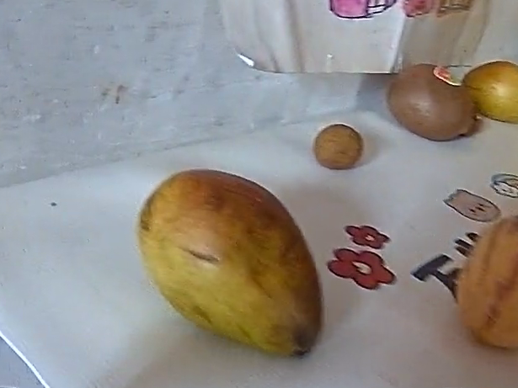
> Which way must the smooth-skinned yellow-green mango move to reach the rough brown kiwi, left or right?
right
> I'm curious, is the smooth-skinned yellow-green mango narrower than 6 inches? Write 1 for yes and 0 for no.
1
> The rough brown kiwi is the target. Does the smooth-skinned yellow-green mango need to go farther from the camera or closer to it to reach it? Answer with one word.
farther
> Given the rough brown kiwi, is the smooth-skinned yellow-green mango down or up from it in the picture?
down
